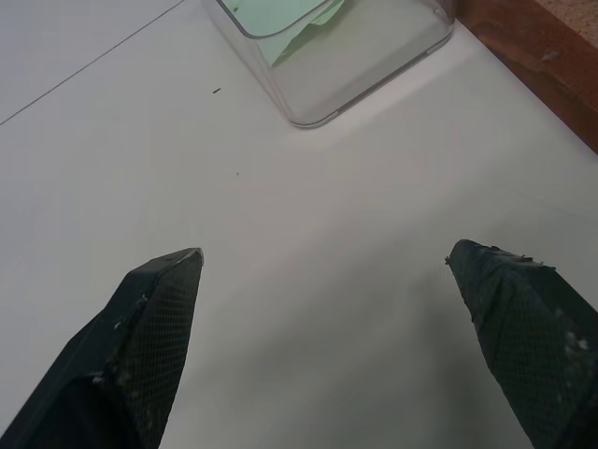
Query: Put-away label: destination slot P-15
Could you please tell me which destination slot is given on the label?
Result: Slot P-15
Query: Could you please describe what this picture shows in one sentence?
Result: Two dark, textured gripper fingers reach over a white surface, with a clear plastic container holding pale green paper near the top and a reddish-brown edge at the upper right.
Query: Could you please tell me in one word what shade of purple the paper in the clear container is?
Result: Green
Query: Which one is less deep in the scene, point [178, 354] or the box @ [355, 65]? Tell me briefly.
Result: Looks like point [178, 354].
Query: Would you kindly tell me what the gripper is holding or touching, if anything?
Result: The gripper does not appear to be holding anything.
